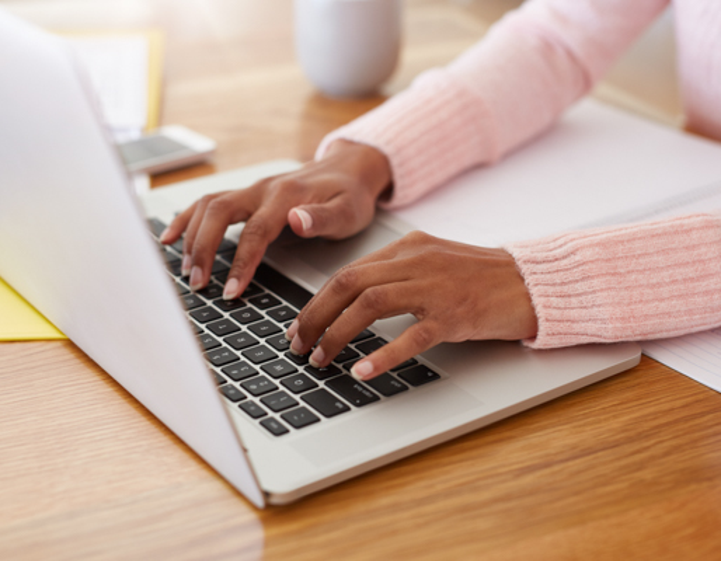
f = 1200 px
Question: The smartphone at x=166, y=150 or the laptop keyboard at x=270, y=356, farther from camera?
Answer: smartphone

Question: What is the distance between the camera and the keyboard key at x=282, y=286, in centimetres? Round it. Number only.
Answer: 93

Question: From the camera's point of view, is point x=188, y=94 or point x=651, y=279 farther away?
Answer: point x=188, y=94

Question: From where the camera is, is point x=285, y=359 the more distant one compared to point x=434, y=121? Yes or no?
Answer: no

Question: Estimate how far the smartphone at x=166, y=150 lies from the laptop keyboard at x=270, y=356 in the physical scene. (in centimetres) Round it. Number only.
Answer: 42

